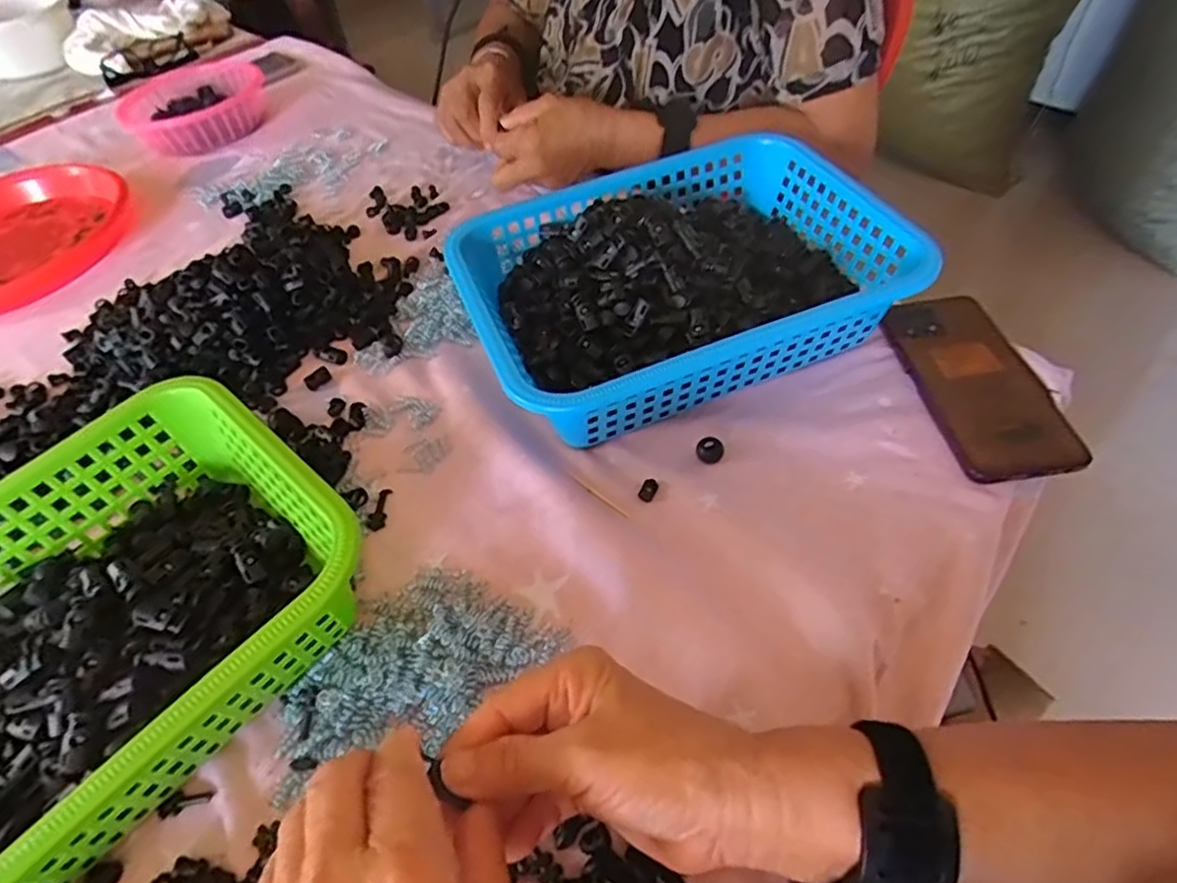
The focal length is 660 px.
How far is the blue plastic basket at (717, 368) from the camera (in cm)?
48.0
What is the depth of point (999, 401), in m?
0.445
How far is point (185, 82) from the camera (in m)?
0.783
